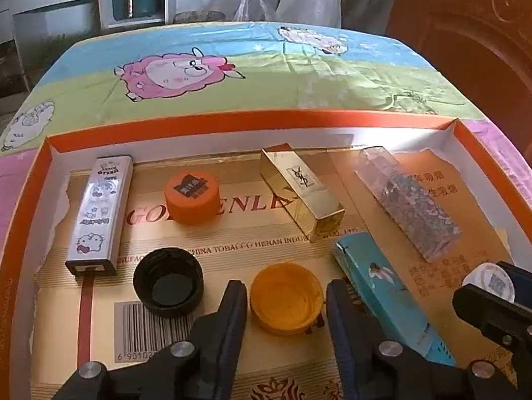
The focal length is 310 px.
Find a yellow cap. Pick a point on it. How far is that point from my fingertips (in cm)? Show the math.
Where the fingertips would meet: at (288, 290), depth: about 13.1 cm
Yellow cap: at (285, 294), depth: about 12.8 cm
Forward = object depth - fingertip depth = 12.8 - 13.1 = -0.3 cm
Right of the fingertips: about -0.1 cm
Down from the fingertips: about 0.1 cm
Distance = sqrt(forward^2 + right^2 + down^2) = sqrt((-0.3)^2 + (-0.1)^2 + 0.1^2) = 0.3 cm
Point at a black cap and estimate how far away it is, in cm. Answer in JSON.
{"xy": [169, 283], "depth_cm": 12.6}
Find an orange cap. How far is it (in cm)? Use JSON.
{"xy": [191, 193], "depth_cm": 15.6}
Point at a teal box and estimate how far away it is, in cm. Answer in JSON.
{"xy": [386, 297], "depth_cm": 12.9}
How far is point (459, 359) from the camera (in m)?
0.127
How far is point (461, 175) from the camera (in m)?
0.218
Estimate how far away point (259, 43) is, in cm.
33.1
